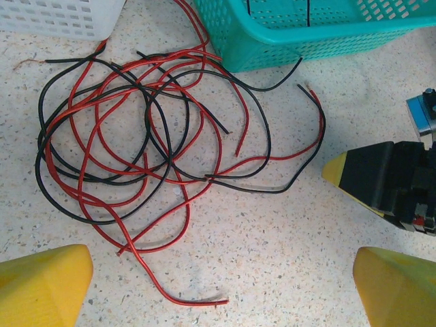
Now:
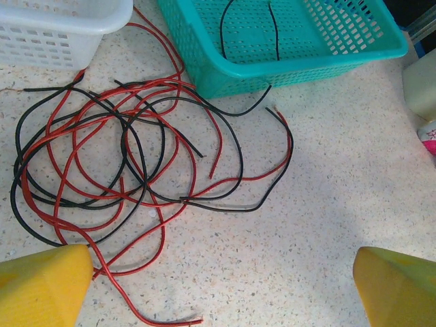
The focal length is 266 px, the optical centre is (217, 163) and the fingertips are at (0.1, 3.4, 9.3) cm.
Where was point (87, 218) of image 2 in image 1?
[110, 194]
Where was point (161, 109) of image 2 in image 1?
[185, 83]
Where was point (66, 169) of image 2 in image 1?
[89, 144]
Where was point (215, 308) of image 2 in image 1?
[241, 290]
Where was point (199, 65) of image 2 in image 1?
[226, 35]
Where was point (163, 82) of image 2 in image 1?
[187, 53]
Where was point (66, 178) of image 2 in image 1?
[89, 152]
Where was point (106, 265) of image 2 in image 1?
[131, 241]
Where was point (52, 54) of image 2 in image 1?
[74, 22]
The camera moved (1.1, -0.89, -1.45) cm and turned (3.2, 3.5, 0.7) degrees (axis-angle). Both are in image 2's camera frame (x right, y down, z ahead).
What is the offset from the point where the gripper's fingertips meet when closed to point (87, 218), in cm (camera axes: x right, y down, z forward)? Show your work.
Match in image 1: (110, 194)
Lens distortion: small
Without the rotation = (110, 194) rotated by (-3.2, -3.5, -0.7) degrees = (90, 212)
Shift in y = 212 - 218 = -6 px, too small to triangulate
Estimated depth: about 24.7 cm
Right of the camera: about -12.3 cm
Down from the camera: about 5.2 cm
From the fingertips = (right, down, depth) - fingertips = (-12.3, 5.2, 24.7) - (0.1, 3.4, 9.3) = (-12.4, 1.8, 15.4) cm
Would closing now pinch that exact spot? no
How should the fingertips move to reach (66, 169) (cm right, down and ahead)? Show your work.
Match in image 1: (89, 144)
Lens distortion: small
Without the rotation = (89, 144) rotated by (-3.2, -3.5, -0.7) degrees = (69, 160)
Shift in y = 160 - 169 = -9 px, too small to triangulate
Estimated depth: about 24.3 cm
Right of the camera: about -14.0 cm
Down from the camera: about 0.6 cm
From the fingertips = (right, down, depth) - fingertips = (-14.0, 0.6, 24.3) - (0.1, 3.4, 9.3) = (-14.1, -2.8, 15.0) cm
Would closing now pinch that exact spot? no
